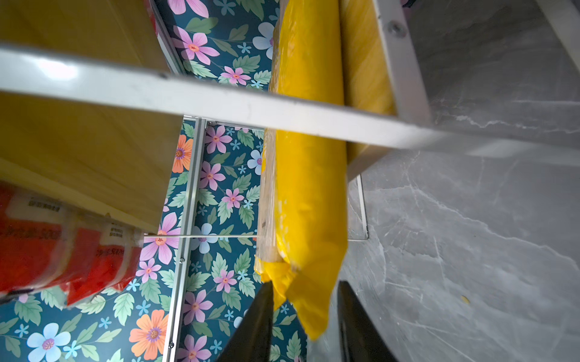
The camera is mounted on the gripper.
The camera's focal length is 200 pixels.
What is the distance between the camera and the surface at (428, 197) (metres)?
0.24
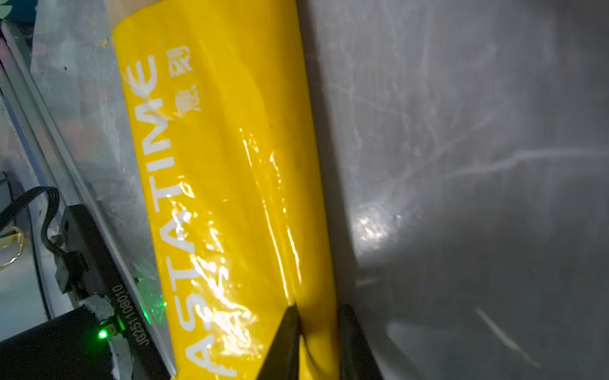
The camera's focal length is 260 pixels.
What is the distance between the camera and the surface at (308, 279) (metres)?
0.09
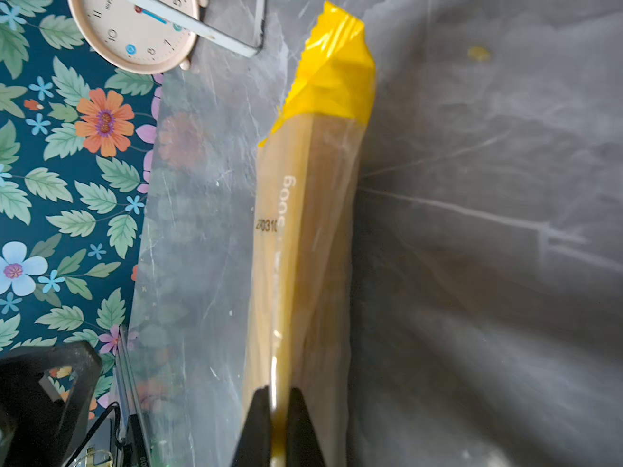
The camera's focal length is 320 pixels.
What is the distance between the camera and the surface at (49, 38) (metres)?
0.44
